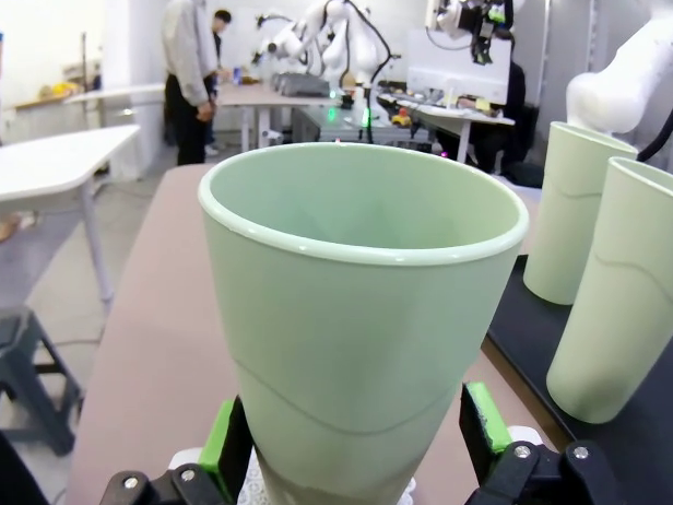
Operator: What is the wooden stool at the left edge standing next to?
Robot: The stool at the left looks grey and plastic rather than wooden, and it stands on the floor near a white table.
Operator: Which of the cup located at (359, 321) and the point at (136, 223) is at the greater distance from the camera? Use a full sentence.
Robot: Of the cup located at (359, 321) and the point at (136, 223), the one farther from the camera is the point at (136, 223).
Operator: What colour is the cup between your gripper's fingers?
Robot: It is pale green.
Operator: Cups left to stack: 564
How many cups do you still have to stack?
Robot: 564 cups
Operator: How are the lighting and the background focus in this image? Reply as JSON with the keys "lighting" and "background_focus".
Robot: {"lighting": "bright", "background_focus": "slightly soft"}
